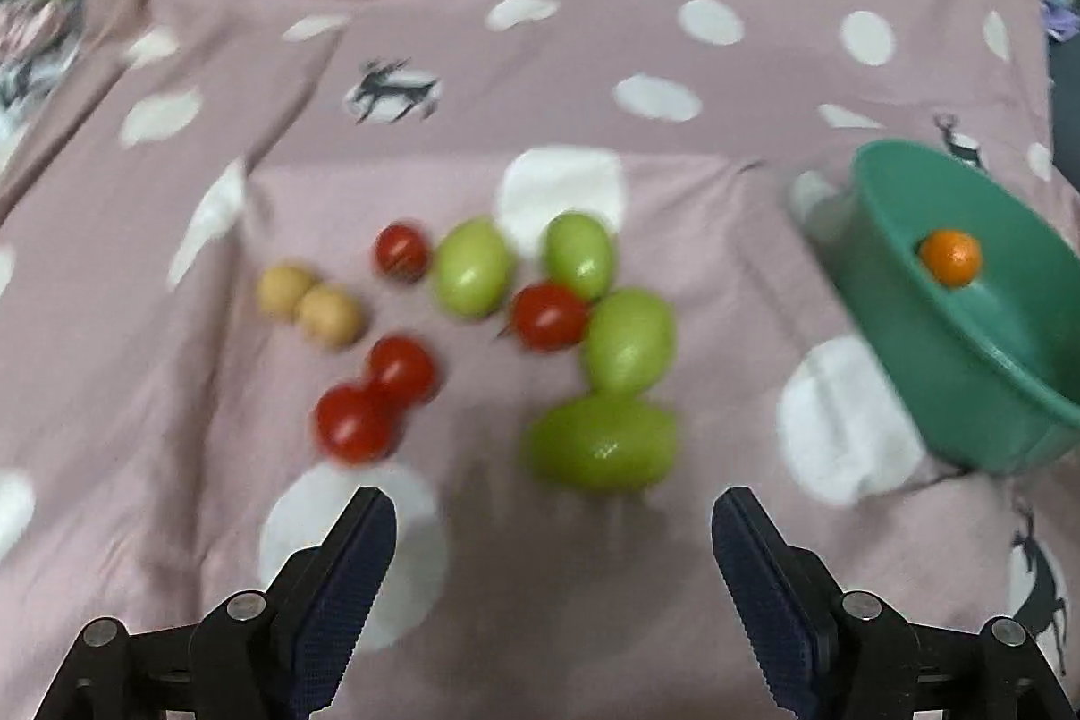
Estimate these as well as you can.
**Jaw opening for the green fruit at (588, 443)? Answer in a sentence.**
The estimated width of the green fruit at (588, 443) is 3 centimeters.

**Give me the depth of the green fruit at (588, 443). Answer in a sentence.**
The estimated depth of the green fruit at (588, 443) from the camera is 18 centimeters.

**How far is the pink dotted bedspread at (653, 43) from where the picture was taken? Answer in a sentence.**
From the lens, the pink dotted bedspread is about 45 centimeters away.

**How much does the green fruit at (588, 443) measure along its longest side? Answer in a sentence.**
From one end to the other, the green fruit at (588, 443) is roughly 5 centimeters.

